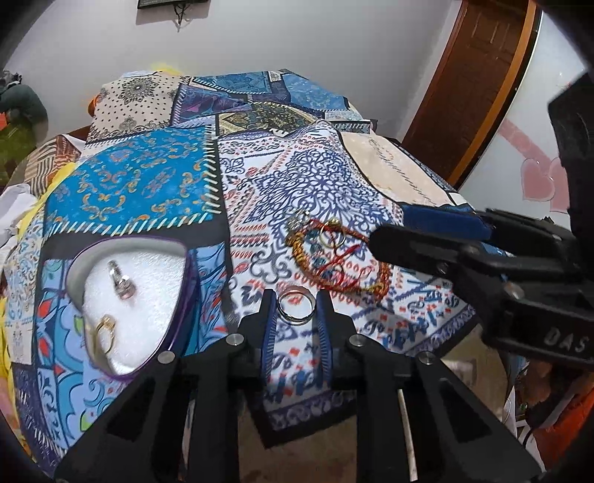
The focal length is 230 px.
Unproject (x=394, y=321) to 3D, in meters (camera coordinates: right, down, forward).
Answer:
(0.058, 0.050, 0.123)

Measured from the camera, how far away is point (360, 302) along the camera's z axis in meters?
0.13

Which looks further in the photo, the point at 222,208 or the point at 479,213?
the point at 222,208

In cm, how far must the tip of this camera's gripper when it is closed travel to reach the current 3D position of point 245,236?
6.5

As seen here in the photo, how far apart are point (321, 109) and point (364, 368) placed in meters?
0.68

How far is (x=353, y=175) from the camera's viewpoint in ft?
0.76

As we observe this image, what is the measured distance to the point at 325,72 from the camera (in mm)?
1278

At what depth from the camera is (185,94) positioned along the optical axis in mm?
438

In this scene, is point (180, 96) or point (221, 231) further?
point (180, 96)

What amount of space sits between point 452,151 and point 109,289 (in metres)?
2.07

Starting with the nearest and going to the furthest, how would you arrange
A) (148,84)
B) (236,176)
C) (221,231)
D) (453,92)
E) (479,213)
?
(479,213) → (221,231) → (236,176) → (148,84) → (453,92)

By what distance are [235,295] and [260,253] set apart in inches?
1.22

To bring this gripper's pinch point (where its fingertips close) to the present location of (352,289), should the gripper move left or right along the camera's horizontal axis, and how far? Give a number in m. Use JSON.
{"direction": "right", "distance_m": 0.035}

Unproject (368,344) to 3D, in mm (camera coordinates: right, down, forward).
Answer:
(26, 39, 75)

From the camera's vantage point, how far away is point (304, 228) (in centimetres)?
15.7

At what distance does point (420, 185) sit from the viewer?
302 millimetres

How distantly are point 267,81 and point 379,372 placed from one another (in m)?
0.83

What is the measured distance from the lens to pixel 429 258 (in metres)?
0.08

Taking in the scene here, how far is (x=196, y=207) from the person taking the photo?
0.20m

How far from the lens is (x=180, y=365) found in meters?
0.06

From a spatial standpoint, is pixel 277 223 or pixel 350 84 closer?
pixel 277 223

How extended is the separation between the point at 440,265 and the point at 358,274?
69 millimetres

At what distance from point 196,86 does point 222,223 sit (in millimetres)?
544

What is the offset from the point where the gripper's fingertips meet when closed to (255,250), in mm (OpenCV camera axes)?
(-27, -27, 16)

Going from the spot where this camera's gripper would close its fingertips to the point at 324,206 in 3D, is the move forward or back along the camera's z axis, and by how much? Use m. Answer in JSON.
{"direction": "forward", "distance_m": 0.040}

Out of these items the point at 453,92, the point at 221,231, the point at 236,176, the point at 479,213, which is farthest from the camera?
the point at 453,92

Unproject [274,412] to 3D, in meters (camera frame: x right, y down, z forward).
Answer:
(-0.010, 0.075, 0.079)
